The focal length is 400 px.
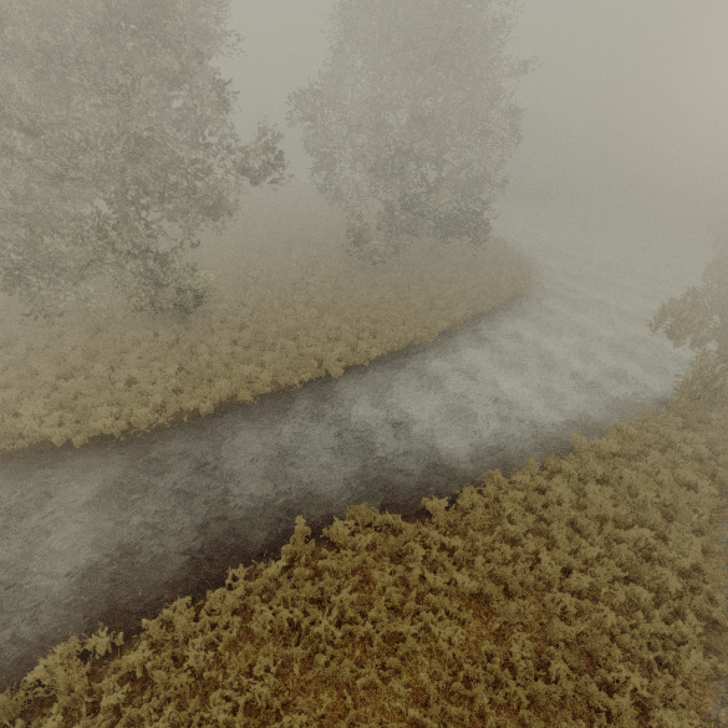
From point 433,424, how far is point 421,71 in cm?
1850

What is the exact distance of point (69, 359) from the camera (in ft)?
51.2

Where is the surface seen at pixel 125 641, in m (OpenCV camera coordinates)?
(-4.87, 5.65, 8.11)

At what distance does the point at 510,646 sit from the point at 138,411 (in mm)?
12549

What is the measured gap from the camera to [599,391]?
17.3m

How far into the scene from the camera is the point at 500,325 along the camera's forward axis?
22.2 m

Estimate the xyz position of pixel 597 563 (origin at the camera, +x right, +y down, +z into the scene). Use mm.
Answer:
(5997, 5110, 10221)

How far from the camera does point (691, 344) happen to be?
2126cm

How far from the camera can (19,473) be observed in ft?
37.6

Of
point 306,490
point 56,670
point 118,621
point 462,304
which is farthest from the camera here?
point 462,304

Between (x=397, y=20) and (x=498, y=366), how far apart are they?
17310 millimetres

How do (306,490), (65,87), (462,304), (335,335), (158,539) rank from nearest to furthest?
(158,539) < (306,490) < (65,87) < (335,335) < (462,304)

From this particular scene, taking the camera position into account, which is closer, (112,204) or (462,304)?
(112,204)

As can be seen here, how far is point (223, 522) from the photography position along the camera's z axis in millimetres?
10627

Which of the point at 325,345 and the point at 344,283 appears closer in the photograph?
the point at 325,345

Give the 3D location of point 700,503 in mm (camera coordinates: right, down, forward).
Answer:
(9933, 4124, 11778)

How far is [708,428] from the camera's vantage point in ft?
48.7

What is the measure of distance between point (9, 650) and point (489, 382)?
53.8 ft

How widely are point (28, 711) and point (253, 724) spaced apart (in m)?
4.01

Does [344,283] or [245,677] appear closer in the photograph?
[245,677]

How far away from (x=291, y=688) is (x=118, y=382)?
472 inches
